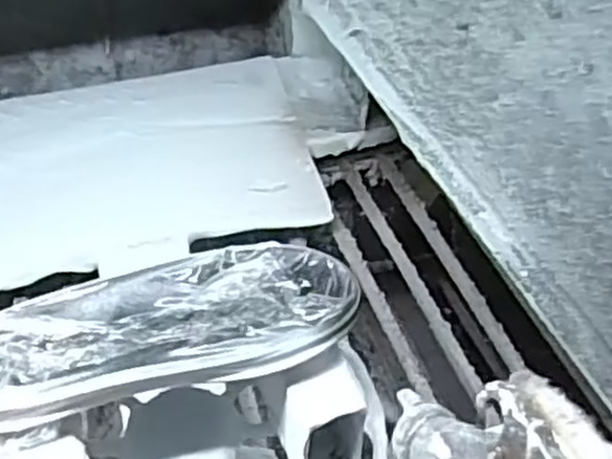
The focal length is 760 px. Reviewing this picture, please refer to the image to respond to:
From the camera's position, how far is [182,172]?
1.119m

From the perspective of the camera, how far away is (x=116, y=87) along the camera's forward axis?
1372 mm

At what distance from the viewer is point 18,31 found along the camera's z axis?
169.5 centimetres

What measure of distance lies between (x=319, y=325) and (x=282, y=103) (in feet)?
2.953

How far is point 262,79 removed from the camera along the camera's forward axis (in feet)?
4.478

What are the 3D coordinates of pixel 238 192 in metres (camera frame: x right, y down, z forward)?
(-0.095, -0.053, 1.078)

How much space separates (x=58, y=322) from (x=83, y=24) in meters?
1.432

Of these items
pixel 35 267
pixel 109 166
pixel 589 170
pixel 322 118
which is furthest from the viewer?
pixel 322 118

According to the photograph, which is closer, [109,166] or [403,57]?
[403,57]

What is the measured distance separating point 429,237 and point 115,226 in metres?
0.449

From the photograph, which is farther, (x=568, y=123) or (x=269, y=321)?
(x=568, y=123)

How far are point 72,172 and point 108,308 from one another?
0.740 m

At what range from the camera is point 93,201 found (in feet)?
3.592

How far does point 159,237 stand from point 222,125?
0.908ft

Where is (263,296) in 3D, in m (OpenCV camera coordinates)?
(-0.025, 0.040, 0.457)

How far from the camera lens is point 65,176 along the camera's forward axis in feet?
3.722

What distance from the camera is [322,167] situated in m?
1.276

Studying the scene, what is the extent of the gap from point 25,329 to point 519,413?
0.919ft

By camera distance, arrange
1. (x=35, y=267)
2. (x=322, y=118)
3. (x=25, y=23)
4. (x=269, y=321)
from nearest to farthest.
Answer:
1. (x=269, y=321)
2. (x=35, y=267)
3. (x=322, y=118)
4. (x=25, y=23)

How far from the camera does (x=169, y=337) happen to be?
43.3 centimetres

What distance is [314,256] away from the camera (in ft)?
1.575

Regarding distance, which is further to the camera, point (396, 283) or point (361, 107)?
point (361, 107)

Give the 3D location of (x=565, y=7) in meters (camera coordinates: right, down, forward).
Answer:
(0.227, -0.194, 0.665)
